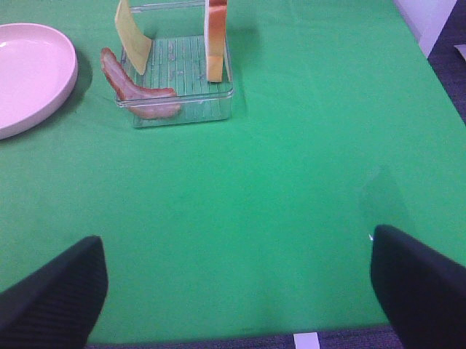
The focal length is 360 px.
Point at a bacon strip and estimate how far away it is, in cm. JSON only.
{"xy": [127, 90], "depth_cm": 41.8}
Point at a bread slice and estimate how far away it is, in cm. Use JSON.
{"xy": [215, 30], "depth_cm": 41.9}
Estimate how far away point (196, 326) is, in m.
0.31
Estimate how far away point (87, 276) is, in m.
0.10
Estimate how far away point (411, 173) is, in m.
0.39
